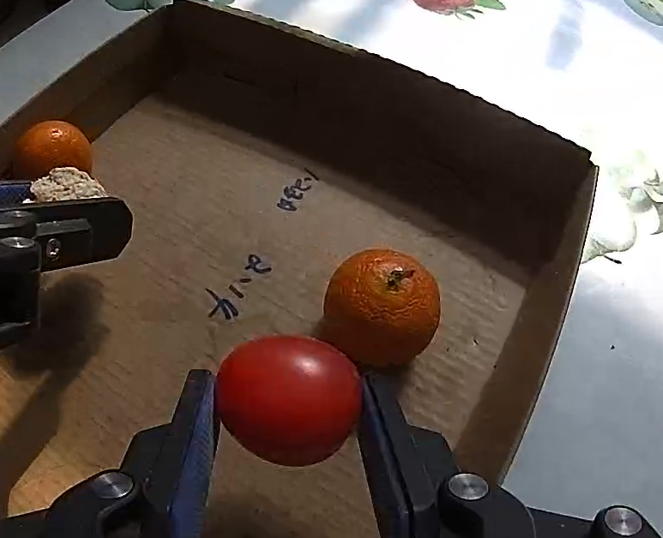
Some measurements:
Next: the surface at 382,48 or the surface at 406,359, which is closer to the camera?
the surface at 406,359
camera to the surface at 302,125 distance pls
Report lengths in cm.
21.6 centimetres
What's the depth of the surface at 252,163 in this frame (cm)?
20.5 centimetres
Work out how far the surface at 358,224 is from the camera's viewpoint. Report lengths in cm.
19.1 centimetres
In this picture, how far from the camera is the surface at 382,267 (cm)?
14.9 centimetres
